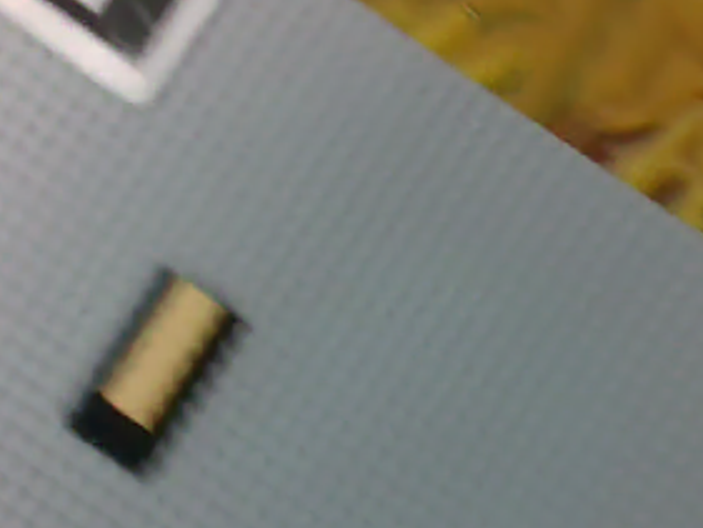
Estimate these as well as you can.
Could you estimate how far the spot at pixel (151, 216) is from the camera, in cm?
Around 37.7 cm
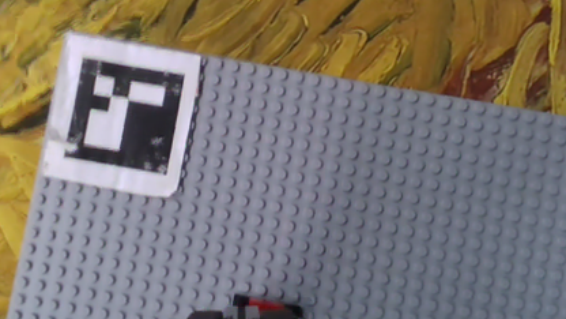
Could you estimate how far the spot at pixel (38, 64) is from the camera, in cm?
Around 29.4 cm
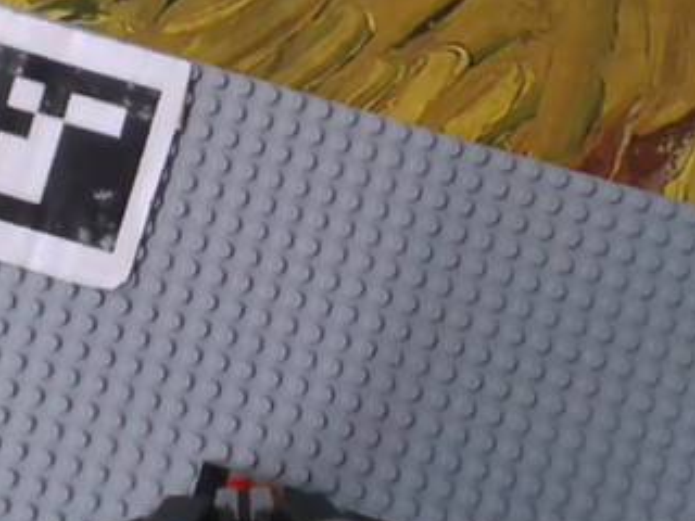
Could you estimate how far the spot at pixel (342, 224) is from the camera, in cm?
Around 28.5 cm
